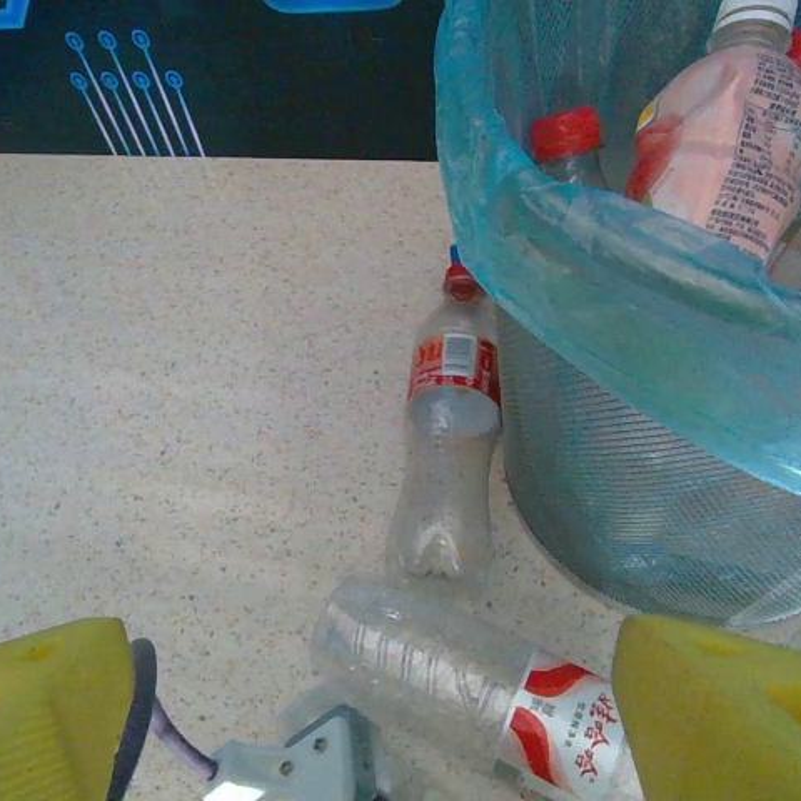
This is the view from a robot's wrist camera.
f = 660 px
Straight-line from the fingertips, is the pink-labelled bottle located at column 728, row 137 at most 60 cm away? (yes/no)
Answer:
yes
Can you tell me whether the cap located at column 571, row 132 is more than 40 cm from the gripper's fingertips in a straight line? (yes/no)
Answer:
no
